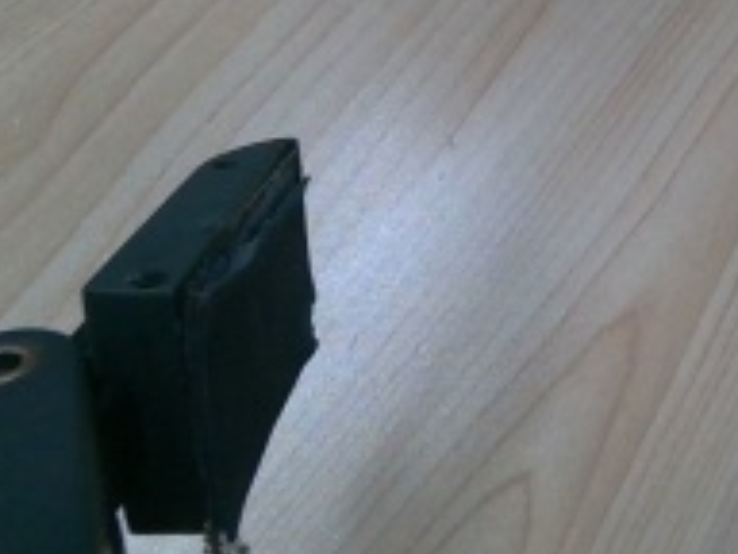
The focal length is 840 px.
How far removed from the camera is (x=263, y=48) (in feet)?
0.638

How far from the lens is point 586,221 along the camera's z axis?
0.177 metres

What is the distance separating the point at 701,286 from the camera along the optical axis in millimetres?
170

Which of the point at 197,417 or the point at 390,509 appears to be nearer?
the point at 197,417

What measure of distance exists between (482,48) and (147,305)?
13.7cm

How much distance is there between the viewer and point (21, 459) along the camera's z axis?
0.223ft

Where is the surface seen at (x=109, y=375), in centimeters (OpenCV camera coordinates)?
(-2.3, 0.9, 8.1)

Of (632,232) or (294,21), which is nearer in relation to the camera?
(632,232)

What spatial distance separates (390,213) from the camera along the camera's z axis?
0.179 m

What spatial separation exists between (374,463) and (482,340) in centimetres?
3.1

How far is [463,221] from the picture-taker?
178 mm

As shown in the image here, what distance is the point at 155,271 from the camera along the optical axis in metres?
0.080

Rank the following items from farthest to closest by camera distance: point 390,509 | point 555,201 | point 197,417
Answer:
point 555,201 > point 390,509 > point 197,417

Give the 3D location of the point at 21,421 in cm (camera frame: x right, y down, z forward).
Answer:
(-2.7, 1.1, 7.2)

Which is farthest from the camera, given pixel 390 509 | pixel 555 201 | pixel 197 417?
pixel 555 201

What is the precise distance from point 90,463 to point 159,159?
126 mm

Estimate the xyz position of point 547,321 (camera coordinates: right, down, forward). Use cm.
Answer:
(3.7, 0.9, 16.9)

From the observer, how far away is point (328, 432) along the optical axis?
0.163m

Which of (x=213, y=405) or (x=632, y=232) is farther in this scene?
(x=632, y=232)

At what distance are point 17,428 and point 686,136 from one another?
0.156 meters

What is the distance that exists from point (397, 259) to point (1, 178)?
83 mm

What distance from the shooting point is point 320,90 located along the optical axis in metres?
0.190

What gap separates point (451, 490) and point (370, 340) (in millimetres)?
33
